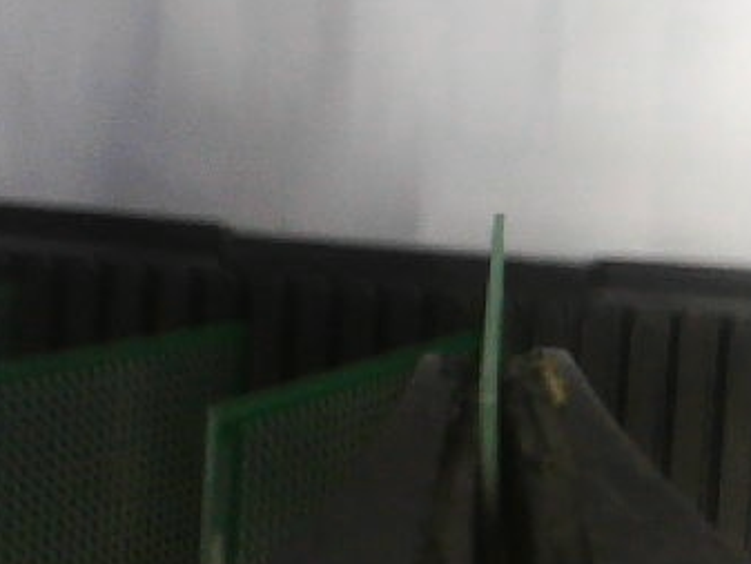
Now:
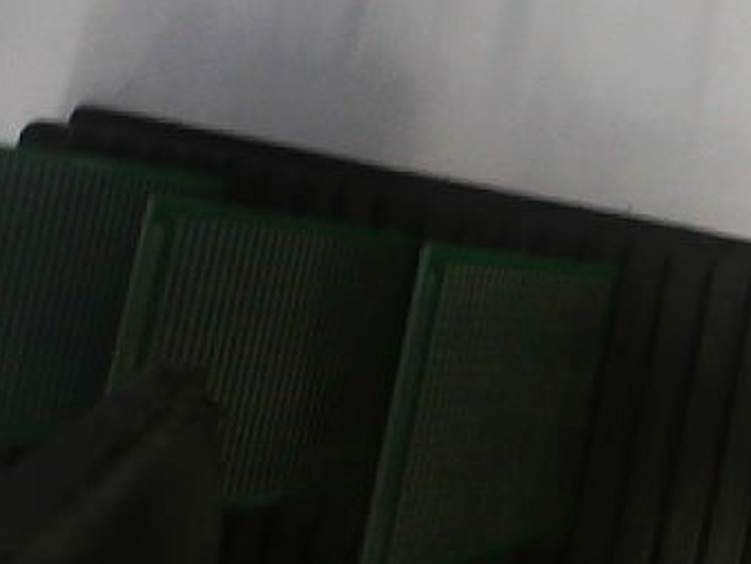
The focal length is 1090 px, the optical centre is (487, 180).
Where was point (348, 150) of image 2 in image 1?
[165, 205]
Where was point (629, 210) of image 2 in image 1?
[490, 238]
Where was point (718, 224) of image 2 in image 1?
[589, 242]
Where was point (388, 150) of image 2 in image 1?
[211, 200]
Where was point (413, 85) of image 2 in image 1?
[230, 122]
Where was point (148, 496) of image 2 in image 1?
on the gripper
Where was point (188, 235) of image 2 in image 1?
out of view
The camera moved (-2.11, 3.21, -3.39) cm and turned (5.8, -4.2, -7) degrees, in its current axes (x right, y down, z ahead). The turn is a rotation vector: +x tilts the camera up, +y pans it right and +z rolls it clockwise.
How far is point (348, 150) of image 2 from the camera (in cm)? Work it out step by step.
Same point in image 1: (165, 205)
Lens distortion: small
With the camera's turn undone = (165, 205) rotated by (-5.8, 4.2, 7) degrees = (241, 280)
Disparity in y = 280 - 150 = 130 px
Pixels from centre = 280 - 180 = 100 px
Depth = (focal length * move down - pixels from centre * move ahead) / disparity = (1090 * 3.21 - 100 * (-3.39)) / 130 = (3498.9 - (-339)) / 130 = 3837.9 / 130 = 29.5 cm
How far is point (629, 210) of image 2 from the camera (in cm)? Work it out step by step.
Same point in image 1: (490, 238)
Lens distortion: small
With the camera's turn undone = (490, 238) rotated by (-5.8, 4.2, 7) degrees = (556, 355)
Disparity in y = 355 - 210 = 145 px
Pixels from centre = 355 - 180 = 175 px
Depth = (focal length * move down - pixels from centre * move ahead) / disparity = (1090 * 3.21 - 175 * (-3.39)) / 145 = (3498.9 - (-593.25)) / 145 = 4092.15 / 145 = 28.2 cm
